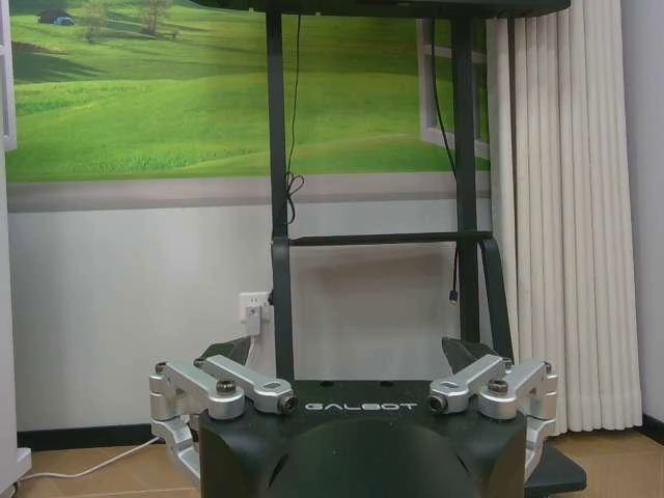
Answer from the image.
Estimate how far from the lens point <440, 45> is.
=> around 122.8 cm
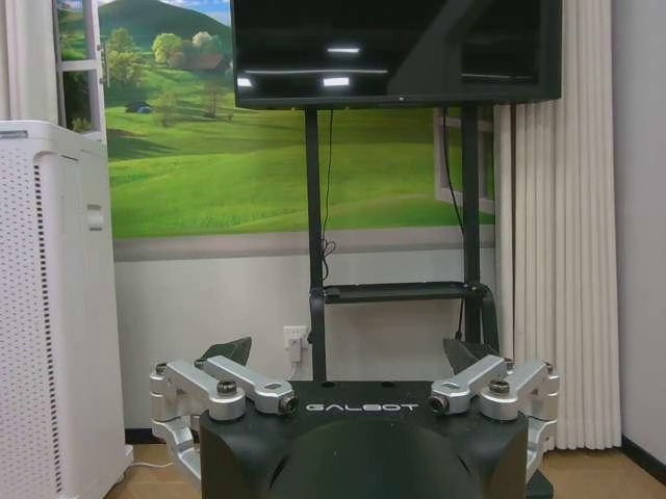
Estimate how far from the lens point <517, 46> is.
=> around 118.6 cm
